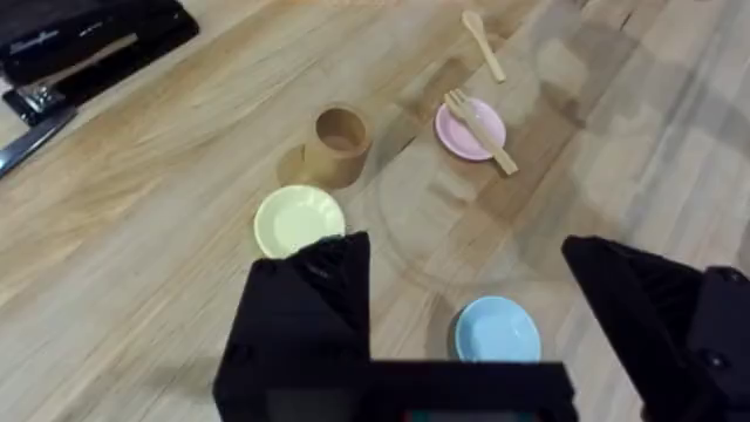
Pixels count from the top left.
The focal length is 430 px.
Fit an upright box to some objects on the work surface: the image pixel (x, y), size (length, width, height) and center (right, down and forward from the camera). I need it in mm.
1. wooden cup: [333, 157]; [60, 54, 58]; [-35, -56, 396] mm

